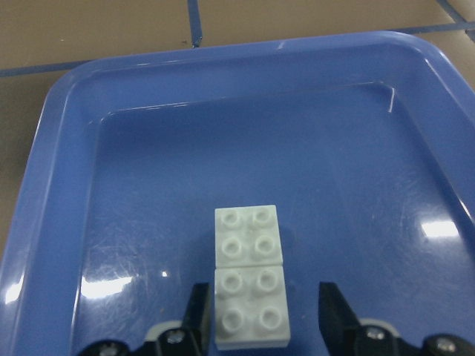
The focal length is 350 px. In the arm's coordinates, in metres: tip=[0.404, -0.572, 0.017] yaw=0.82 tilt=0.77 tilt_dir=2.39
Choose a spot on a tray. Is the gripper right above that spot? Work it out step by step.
Tray: pixel (149, 186)
Spot straight below the gripper: (264, 302)
Error right in the image ≈ -0.067 m
Error up in the image ≈ 0.077 m
Image right, in the arm's axes = (cos(yaw), sin(yaw)) = (cos(0.82), sin(0.82)) = (0.682, 0.731)
Image up, in the arm's axes = (-sin(yaw), cos(yaw)) = (-0.731, 0.682)
Move = error right × image right + error up × image up = -0.067 × (0.682, 0.731) + 0.077 × (-0.731, 0.682) = (-0.102, 0.004) m
New position = tip + move = (0.404, -0.572) + (-0.102, 0.004) = (0.302, -0.568) m
Distance to move = √((-0.102)² + 0.004²) = 0.102 m
Lined up (within 0.02 m)? 0.102 ≥ 0.02, so no
